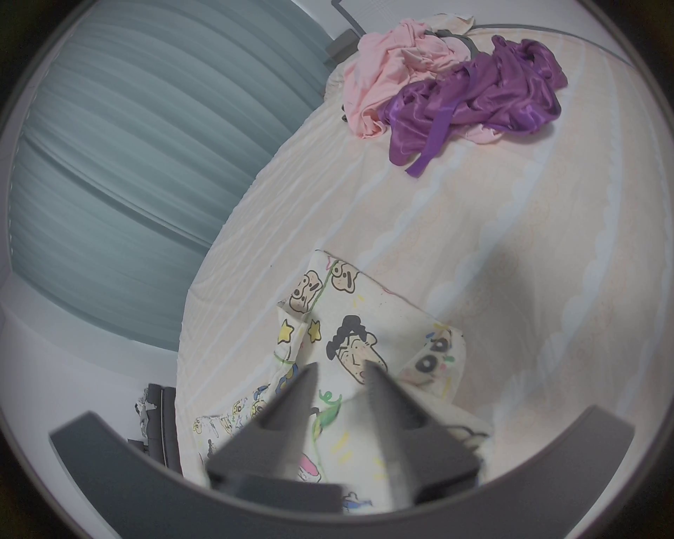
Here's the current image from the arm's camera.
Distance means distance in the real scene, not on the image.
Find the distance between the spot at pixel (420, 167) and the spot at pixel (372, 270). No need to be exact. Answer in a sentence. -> In the real scene, the spot at pixel (420, 167) and the spot at pixel (372, 270) are separated by 5 in, point to point.
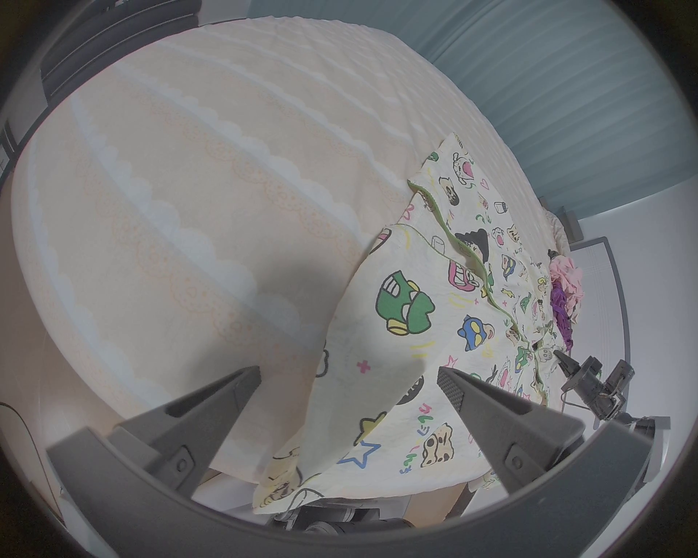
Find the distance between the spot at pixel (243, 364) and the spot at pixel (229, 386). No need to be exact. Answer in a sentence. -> In the real scene, the spot at pixel (243, 364) and the spot at pixel (229, 386) are separated by 1 in, point to point.
